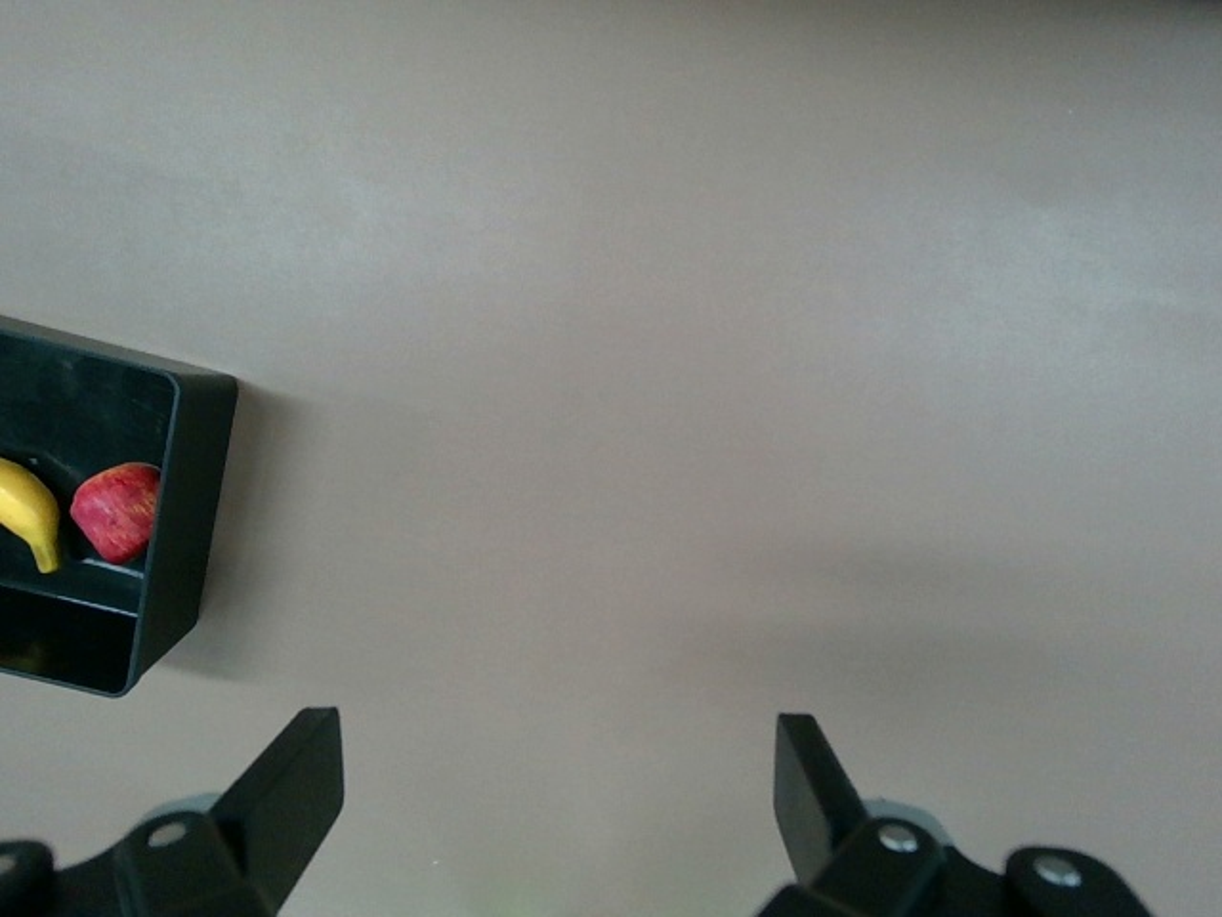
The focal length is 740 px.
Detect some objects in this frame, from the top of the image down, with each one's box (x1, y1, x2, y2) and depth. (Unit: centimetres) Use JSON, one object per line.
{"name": "black plastic bin", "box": [0, 317, 237, 695], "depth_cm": 58.6}
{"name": "yellow banana", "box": [0, 458, 61, 573], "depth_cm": 56.9}

